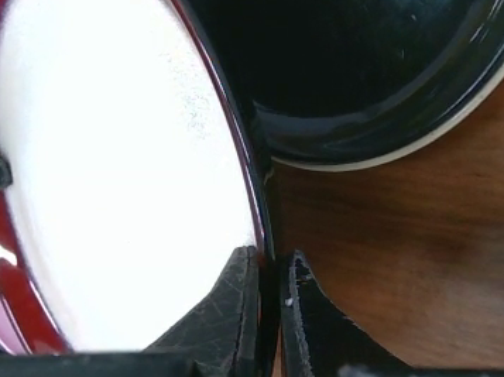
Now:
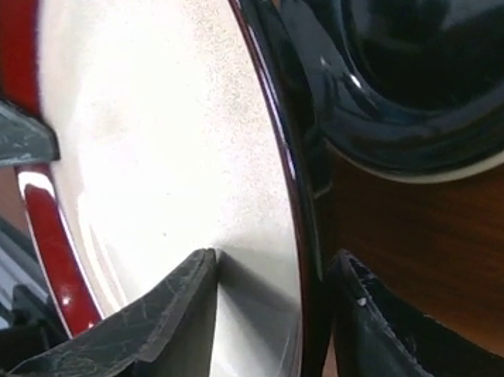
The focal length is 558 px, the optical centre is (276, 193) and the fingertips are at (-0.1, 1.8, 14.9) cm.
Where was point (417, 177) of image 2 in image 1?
[352, 164]
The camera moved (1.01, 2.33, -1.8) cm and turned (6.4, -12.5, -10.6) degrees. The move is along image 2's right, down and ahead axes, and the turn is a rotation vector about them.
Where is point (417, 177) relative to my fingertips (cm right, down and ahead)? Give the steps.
In image 1: (352, 164)
Lens distortion: small
Without the rotation = (352, 164) rotated by (-6.4, 12.5, 10.6) degrees = (480, 253)
Shift in y = 253 - 177 = 76 px
Pixels from centre = 253 - 193 = 60 px
Depth = (focal length * move down - pixels from centre * move ahead) / shift = (558 * 2.33 - 60 * (-1.8)) / 76 = (1300.14 - (-108)) / 76 = 1408.14 / 76 = 18.5 cm
Right of the camera = (x - centre x) * depth / focal length = (417 - 276) * 18.5 / 558 = 4.7 cm
Down from the camera = (y - centre y) * depth / focal length = (177 - 193) * 18.5 / 558 = -0.5 cm
Offset = (right, down, depth) - fingertips = (4.7, -0.5, 18.5) - (-0.1, 1.8, 14.9) = (4.8, -2.3, 3.6) cm
Between the fingers? no
